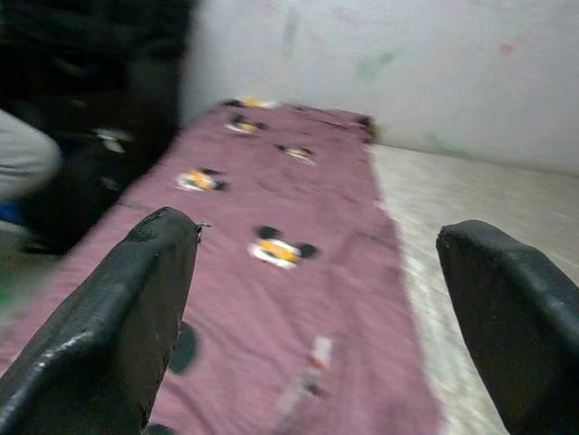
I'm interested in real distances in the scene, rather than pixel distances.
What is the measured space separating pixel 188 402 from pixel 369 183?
0.776m

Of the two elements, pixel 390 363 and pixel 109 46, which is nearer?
pixel 390 363

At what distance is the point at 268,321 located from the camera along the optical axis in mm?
582

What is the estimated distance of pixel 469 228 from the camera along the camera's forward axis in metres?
0.094

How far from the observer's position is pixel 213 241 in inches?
29.73

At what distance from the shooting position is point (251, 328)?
570mm

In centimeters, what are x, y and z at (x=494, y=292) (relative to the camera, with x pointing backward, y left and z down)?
(-7.6, -4.2, 1.6)

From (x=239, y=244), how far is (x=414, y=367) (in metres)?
0.395

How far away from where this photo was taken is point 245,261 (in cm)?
70.8

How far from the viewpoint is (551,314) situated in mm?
61

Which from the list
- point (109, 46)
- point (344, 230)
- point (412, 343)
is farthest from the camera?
point (109, 46)

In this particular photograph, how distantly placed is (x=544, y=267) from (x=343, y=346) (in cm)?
44.3

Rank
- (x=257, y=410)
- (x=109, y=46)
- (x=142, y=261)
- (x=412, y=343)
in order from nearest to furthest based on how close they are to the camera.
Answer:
(x=142, y=261) < (x=257, y=410) < (x=412, y=343) < (x=109, y=46)

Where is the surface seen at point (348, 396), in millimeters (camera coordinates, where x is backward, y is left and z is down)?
(-420, -68, 205)

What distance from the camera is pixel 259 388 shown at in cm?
48.6

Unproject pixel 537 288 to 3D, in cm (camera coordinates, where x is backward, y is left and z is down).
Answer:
(-6.6, -4.4, 1.3)

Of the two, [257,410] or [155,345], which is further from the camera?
[257,410]

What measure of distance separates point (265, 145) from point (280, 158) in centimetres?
9.1

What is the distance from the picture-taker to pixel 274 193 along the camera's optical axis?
0.942 m

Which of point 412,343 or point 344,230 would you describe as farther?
point 344,230

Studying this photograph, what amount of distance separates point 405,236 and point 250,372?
53.4 centimetres

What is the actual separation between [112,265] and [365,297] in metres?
0.623

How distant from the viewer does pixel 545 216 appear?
108.3 cm
